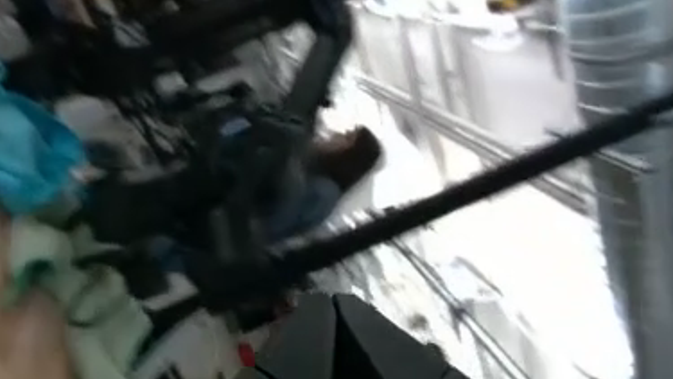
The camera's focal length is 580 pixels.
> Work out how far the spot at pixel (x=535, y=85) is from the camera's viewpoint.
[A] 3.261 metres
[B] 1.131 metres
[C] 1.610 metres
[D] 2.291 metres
A
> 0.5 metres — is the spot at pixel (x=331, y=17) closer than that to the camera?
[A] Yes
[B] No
B
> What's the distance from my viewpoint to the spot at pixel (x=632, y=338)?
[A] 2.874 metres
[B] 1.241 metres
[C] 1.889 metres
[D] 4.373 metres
A
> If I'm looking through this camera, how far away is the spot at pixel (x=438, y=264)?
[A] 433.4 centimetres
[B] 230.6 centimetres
A
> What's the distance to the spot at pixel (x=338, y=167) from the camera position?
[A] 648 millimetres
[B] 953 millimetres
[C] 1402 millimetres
A
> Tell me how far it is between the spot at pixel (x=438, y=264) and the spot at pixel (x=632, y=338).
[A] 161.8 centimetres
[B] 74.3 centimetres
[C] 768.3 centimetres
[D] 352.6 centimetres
A
